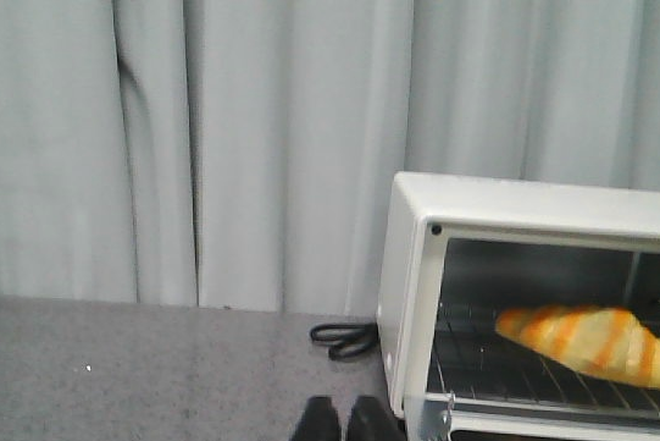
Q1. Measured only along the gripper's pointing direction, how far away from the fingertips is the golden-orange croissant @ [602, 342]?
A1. 12.6 in

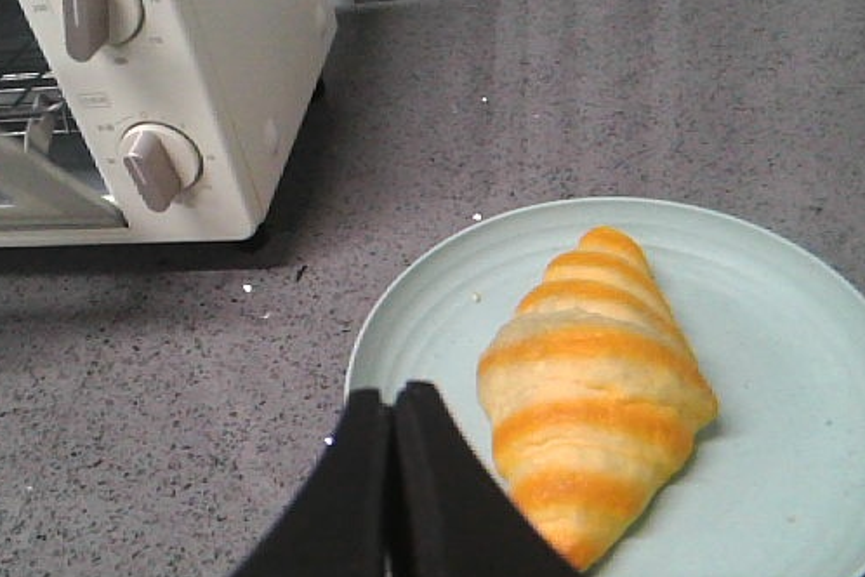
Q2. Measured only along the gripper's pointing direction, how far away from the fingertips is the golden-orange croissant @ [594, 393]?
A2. 5.9 in

